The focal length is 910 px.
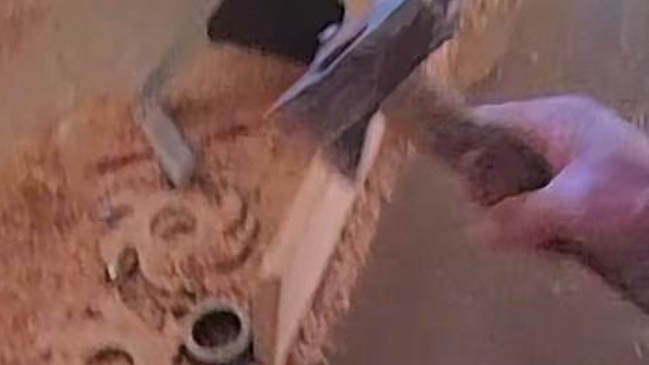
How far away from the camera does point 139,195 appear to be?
71.7 cm

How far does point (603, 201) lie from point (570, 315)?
252mm

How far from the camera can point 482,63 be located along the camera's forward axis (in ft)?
2.850

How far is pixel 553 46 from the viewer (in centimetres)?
86.8

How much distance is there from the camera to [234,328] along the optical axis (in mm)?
643

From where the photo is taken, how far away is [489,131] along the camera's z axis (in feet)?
1.563

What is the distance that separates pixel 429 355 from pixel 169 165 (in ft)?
0.840

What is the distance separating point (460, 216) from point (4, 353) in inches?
13.01

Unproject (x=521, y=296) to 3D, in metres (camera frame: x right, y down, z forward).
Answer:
(0.144, 0.083, 0.673)

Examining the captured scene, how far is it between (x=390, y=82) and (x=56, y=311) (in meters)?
0.344

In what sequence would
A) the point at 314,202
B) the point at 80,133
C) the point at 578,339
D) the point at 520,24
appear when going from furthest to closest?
the point at 520,24
the point at 80,133
the point at 578,339
the point at 314,202

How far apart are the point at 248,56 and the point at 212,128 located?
98 millimetres

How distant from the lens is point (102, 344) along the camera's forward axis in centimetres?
64.1

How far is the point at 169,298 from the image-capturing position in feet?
2.153

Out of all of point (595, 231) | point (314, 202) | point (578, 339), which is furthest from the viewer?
point (578, 339)

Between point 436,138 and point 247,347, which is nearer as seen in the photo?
point 436,138

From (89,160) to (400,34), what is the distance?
0.397 metres

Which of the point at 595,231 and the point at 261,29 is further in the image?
the point at 261,29

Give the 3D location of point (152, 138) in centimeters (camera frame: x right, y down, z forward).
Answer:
(-14.3, -3.6, 75.8)

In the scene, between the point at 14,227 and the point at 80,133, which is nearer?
the point at 14,227

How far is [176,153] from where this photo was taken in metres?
0.748

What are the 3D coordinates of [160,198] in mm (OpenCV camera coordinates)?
(-128, 13, 711)

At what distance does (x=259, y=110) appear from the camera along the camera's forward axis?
2.602 feet
